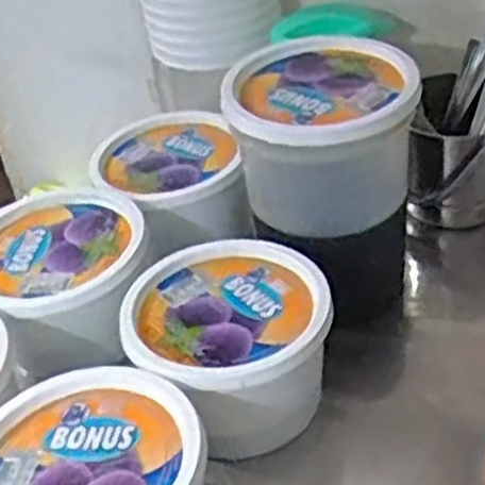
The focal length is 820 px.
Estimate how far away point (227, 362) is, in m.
0.663
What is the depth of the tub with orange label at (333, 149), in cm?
75.7
